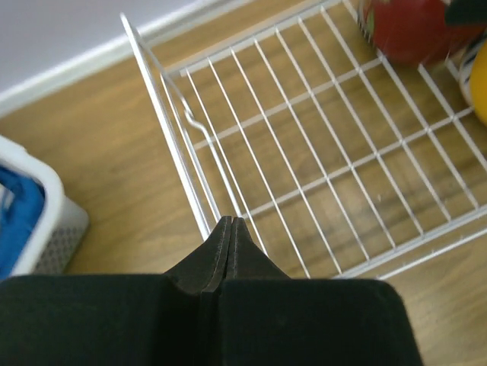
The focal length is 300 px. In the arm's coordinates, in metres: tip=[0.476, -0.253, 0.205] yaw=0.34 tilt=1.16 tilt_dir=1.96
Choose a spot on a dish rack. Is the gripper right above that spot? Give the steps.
Dish rack: pixel (347, 155)
Spot straight below the gripper: (257, 250)
Error right in the image: about 0.101 m
Error up in the image: about 0.099 m
Image right, in the arm's axes = (cos(yaw), sin(yaw)) = (cos(0.34), sin(0.34)) = (0.943, 0.333)
Image up, in the arm's axes = (-sin(yaw), cos(yaw)) = (-0.333, 0.943)
Move = error right * image right + error up * image up = 0.101 * (0.943, 0.333) + 0.099 * (-0.333, 0.943) = (0.062, 0.127) m
Goal = tip + move = (0.476, -0.253) + (0.062, 0.127) = (0.538, -0.126) m
Distance to move = sqrt(0.062^2 + 0.127^2) = 0.141 m
Lined up (within 0.02 m)? 0.141 >= 0.02, so no
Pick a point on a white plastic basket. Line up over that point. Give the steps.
White plastic basket: pixel (42, 251)
Spot straight below the gripper: (257, 250)
Error right in the image: about -0.168 m
Error up in the image: about -0.006 m
Image right, in the arm's axes = (cos(yaw), sin(yaw)) = (cos(0.34), sin(0.34)) = (0.943, 0.333)
Image up, in the arm's axes = (-sin(yaw), cos(yaw)) = (-0.333, 0.943)
Move = error right * image right + error up * image up = -0.168 * (0.943, 0.333) + (-0.006) * (-0.333, 0.943) = (-0.156, -0.062) m
Goal = tip + move = (0.476, -0.253) + (-0.156, -0.062) = (0.320, -0.315) m
Distance to move = sqrt((-0.156)^2 + (-0.062)^2) = 0.168 m
Lined up to begin with (within 0.02 m)? 0.168 >= 0.02, so no
